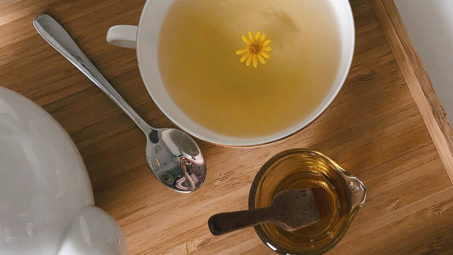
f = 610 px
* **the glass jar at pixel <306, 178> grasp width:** 6.0 centimetres
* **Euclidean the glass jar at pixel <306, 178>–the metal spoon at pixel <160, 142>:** 8.2 centimetres
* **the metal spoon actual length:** 12.7 centimetres
